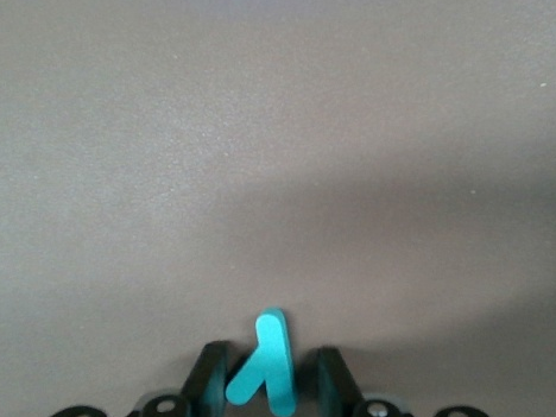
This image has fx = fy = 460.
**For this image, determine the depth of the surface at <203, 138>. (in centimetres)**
15.5 centimetres

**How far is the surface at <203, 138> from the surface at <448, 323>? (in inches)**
4.0 inches

